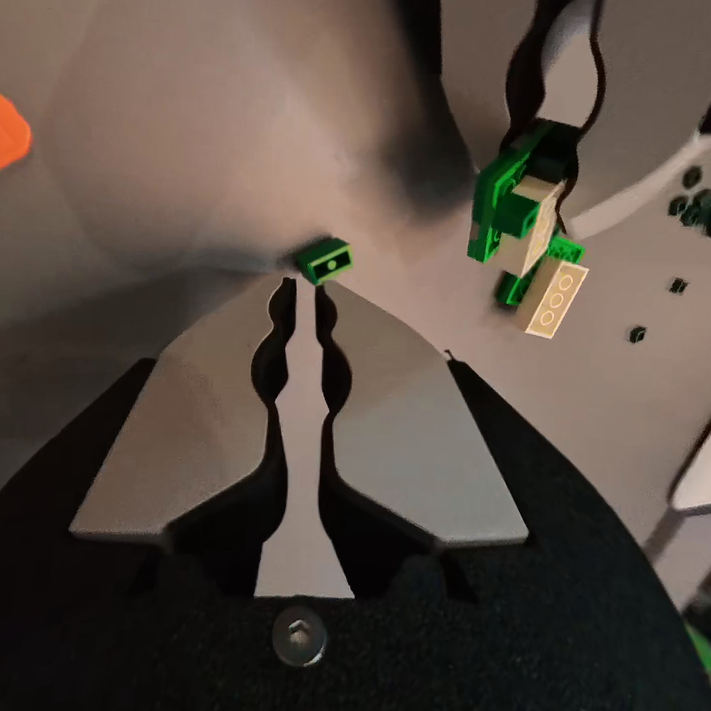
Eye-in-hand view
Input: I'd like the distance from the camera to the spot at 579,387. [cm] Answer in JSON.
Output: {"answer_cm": 27.3}
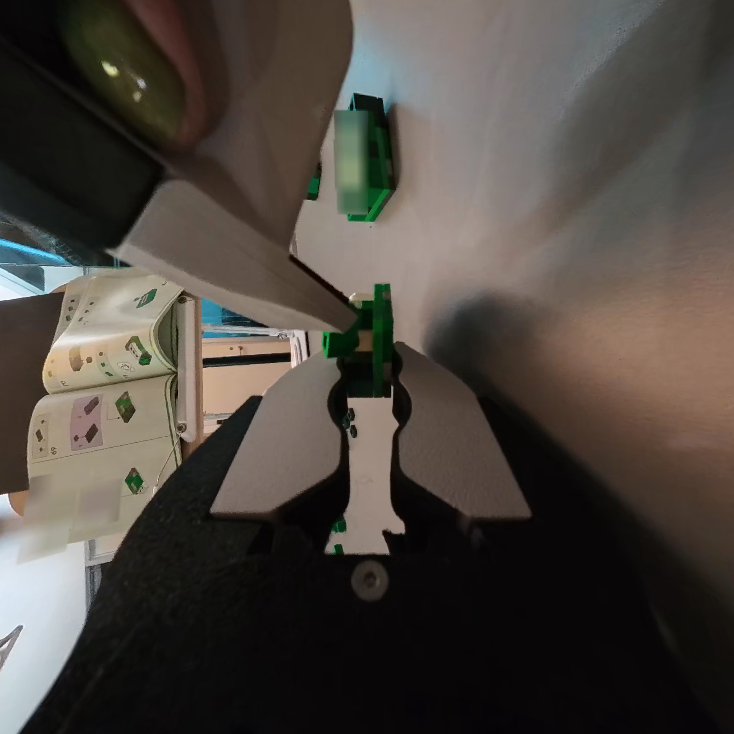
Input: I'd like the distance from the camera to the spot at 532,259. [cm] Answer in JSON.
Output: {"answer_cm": 8.5}
